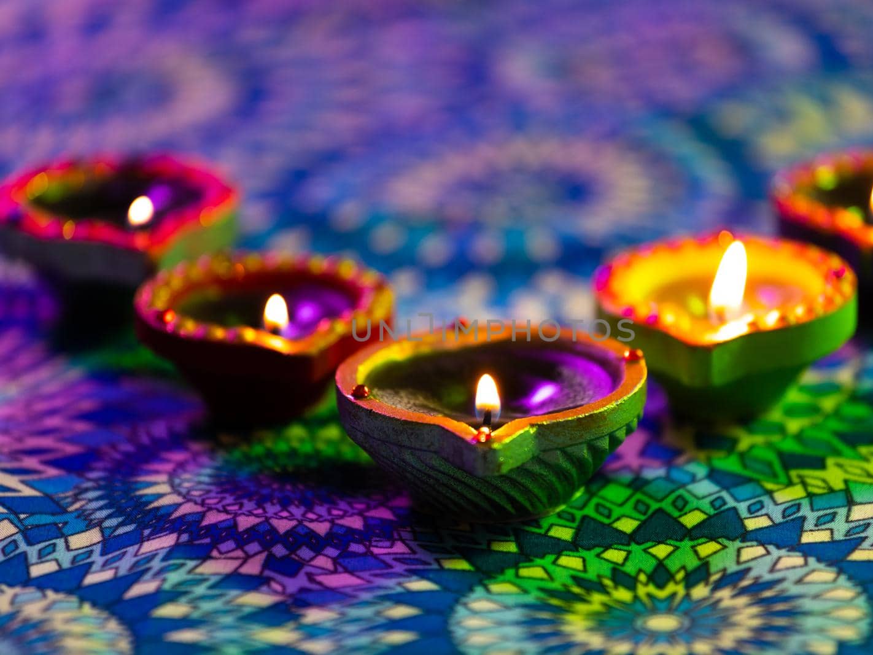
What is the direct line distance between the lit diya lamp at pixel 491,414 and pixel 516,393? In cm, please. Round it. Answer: Around 3cm
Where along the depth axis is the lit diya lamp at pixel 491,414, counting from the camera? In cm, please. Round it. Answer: Around 41cm
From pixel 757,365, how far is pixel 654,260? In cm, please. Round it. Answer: Around 6cm
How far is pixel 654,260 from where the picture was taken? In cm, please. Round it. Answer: Around 49cm
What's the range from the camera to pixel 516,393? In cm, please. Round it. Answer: Around 44cm
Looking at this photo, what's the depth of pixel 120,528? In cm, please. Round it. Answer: Around 42cm
